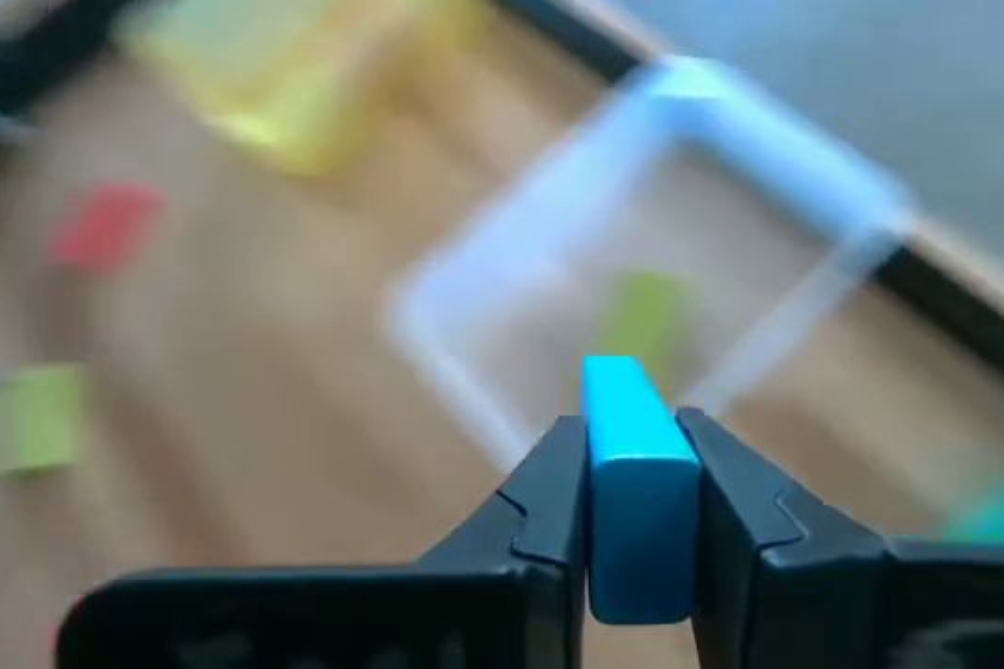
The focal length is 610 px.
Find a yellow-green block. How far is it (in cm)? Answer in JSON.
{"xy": [43, 390], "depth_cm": 34.9}
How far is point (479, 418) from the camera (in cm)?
30.5
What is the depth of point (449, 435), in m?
0.309
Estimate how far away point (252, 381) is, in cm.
33.9
